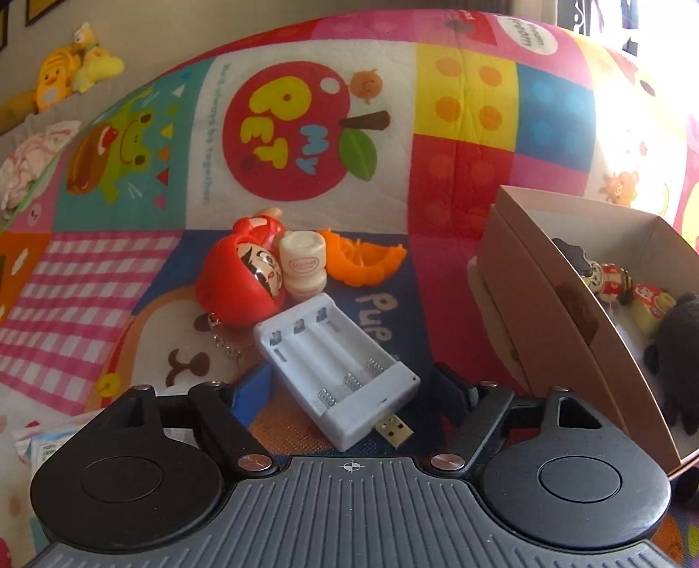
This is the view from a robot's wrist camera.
The actual distance between point x=114, y=306 and point x=224, y=295 is close to 12 cm.
The actual distance between point x=445, y=119 and point x=154, y=294 is close to 27 cm.
The actual distance between point x=95, y=287 and point x=427, y=178 is close to 30 cm.
Of point x=95, y=287 and point x=224, y=295, the lower depth value goes to point x=224, y=295.
